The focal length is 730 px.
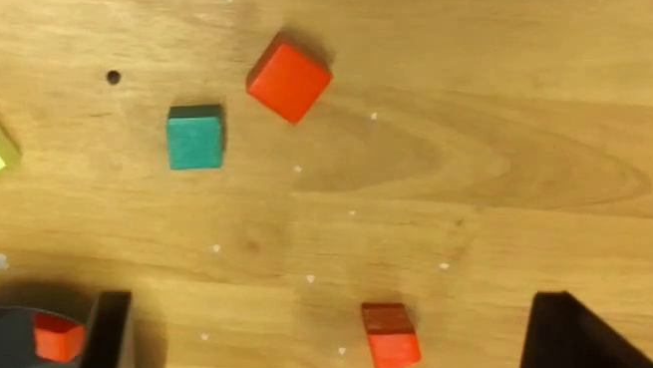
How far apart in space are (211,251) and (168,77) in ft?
0.416

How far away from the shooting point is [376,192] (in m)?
0.505

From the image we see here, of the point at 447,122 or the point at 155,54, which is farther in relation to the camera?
the point at 447,122

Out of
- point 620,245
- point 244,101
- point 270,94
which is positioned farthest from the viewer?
point 620,245

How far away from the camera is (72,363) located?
510mm

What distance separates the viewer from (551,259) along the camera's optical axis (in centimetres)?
54.2

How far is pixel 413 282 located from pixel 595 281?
0.128 m

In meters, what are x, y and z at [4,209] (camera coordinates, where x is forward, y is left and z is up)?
(0.477, 0.220, -0.016)

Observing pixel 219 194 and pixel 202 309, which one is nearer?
pixel 219 194

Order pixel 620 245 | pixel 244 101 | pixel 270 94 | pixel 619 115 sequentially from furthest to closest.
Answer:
1. pixel 620 245
2. pixel 619 115
3. pixel 244 101
4. pixel 270 94

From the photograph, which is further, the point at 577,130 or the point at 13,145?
the point at 577,130

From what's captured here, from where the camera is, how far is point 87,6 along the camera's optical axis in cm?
43.3

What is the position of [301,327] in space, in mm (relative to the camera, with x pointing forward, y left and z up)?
(542, 18, -107)

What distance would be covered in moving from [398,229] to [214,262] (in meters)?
0.129

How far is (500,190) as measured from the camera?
516mm

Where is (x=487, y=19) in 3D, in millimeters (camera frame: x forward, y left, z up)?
(468, -92, 96)

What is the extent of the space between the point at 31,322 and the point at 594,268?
0.405 m

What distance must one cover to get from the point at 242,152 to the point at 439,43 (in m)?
0.137

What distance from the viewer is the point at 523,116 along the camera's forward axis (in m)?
0.496

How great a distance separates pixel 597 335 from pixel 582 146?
0.386 metres

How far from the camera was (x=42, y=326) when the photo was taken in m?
0.477

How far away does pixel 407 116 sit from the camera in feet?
1.595

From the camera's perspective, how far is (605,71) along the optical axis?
49.0 cm
